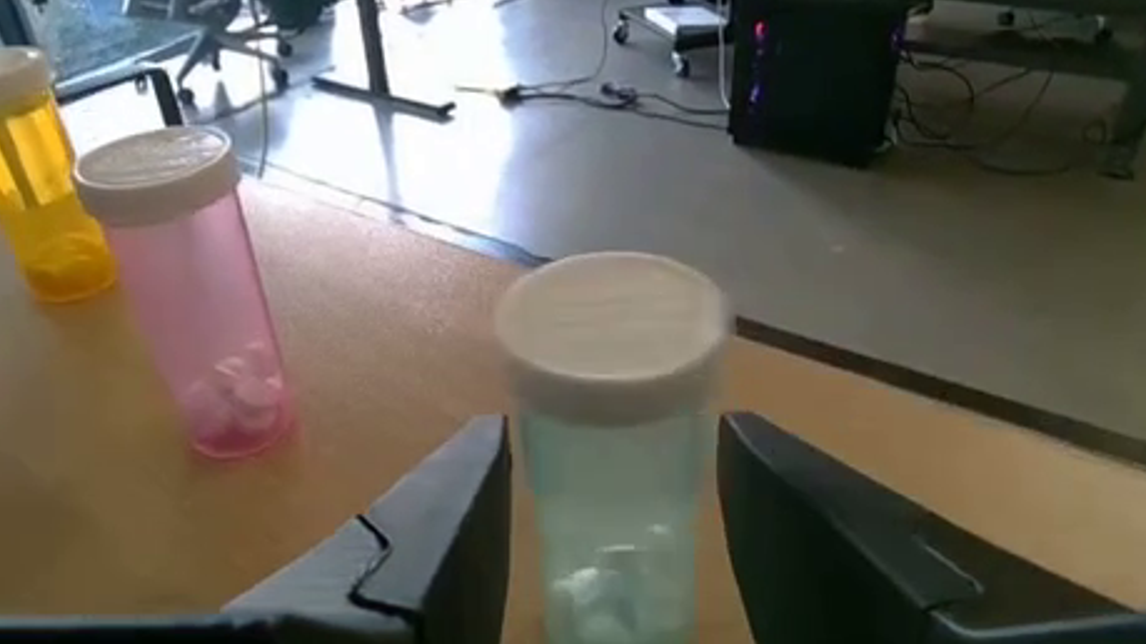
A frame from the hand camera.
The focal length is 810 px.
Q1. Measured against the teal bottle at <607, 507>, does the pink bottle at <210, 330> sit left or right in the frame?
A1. left

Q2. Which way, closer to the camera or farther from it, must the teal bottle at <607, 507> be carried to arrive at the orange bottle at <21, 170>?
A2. farther

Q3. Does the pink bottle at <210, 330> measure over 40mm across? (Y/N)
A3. N

